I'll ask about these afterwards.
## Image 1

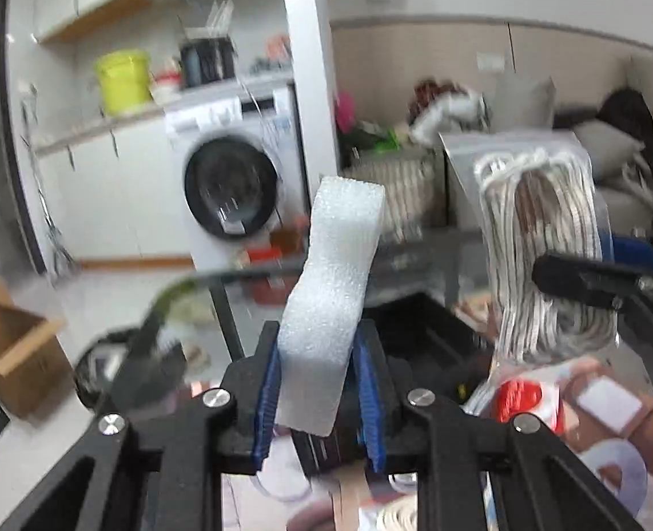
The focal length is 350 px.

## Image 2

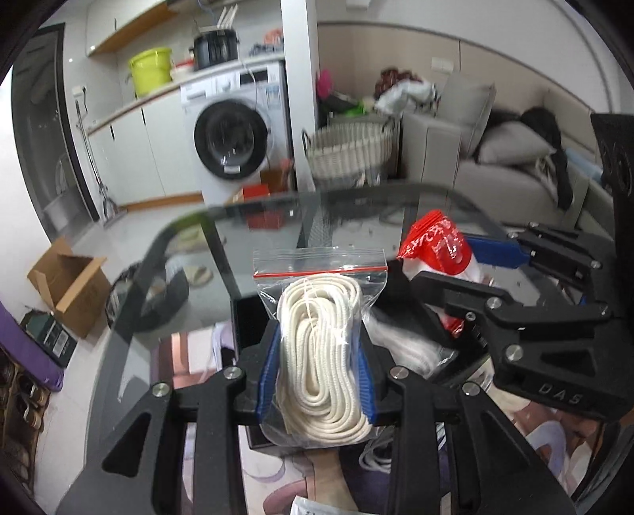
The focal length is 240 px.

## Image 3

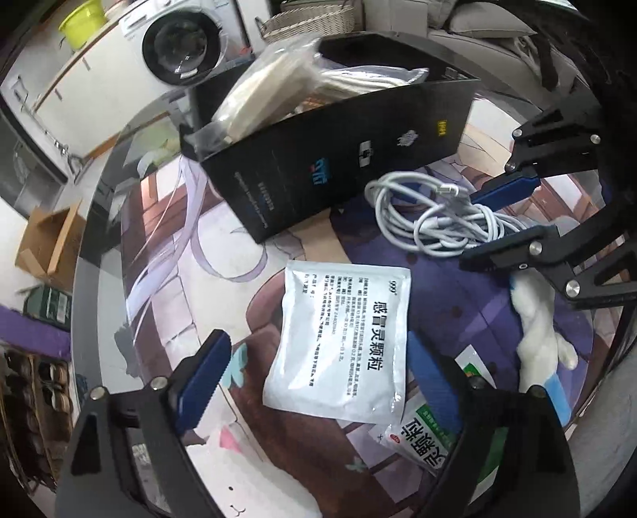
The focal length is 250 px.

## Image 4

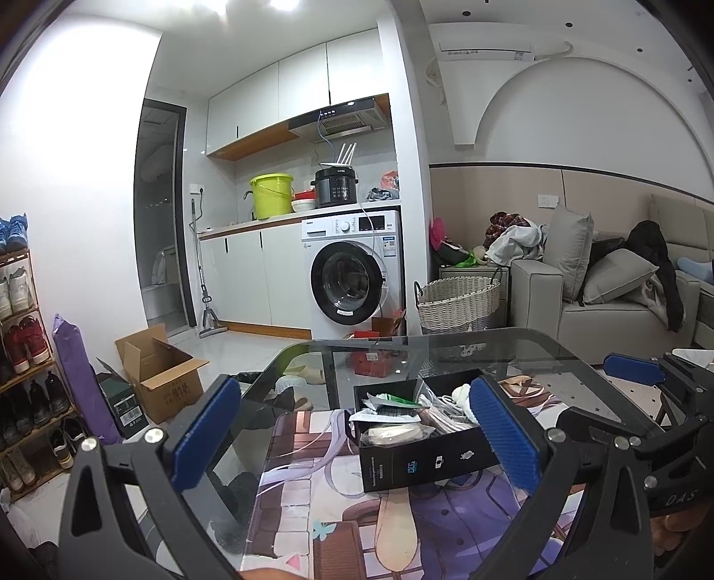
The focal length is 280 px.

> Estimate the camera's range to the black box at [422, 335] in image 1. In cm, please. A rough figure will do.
About 35 centimeters.
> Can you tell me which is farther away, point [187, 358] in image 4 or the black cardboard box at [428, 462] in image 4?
Point [187, 358] in image 4 is further.
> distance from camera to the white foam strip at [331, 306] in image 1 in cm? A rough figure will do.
About 10 centimeters.
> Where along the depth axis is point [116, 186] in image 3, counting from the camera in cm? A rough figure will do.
Looks like 23 centimeters.
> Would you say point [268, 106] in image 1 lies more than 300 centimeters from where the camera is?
no
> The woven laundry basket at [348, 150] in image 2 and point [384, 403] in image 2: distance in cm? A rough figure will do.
My estimate is 101 centimeters.
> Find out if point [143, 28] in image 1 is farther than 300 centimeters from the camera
no
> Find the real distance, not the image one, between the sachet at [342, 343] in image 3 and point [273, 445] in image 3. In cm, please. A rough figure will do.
Best guess: 7 centimeters.
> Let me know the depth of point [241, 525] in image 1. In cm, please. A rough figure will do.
Somewhere near 20 centimeters.
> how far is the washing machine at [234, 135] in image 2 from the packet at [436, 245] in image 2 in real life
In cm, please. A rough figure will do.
I get 137 centimeters.
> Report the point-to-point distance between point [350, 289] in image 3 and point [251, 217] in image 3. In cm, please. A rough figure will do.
Estimated: 7 centimeters.
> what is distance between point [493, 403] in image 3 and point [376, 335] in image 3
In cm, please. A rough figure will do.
Just about 7 centimeters.
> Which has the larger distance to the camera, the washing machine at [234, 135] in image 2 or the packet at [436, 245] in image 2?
Looks like the washing machine.
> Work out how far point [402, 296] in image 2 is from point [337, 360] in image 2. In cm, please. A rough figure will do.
~10 centimeters
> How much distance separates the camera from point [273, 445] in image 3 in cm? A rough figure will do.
Estimated at 10 centimeters.
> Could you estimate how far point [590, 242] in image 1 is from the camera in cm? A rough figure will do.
I'd estimate 10 centimeters.
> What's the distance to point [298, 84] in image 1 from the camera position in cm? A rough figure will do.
Somewhere near 127 centimeters.
